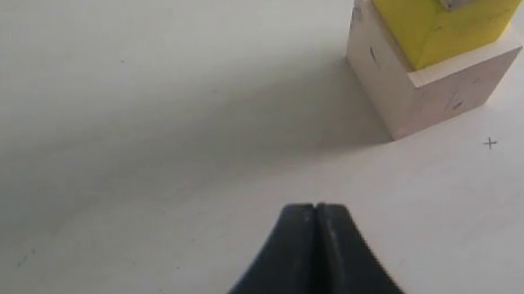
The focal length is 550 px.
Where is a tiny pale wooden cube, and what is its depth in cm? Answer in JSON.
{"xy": [412, 101], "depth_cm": 34.3}
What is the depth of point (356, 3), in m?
0.367
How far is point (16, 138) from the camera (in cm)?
38.7
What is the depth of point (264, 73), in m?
0.419
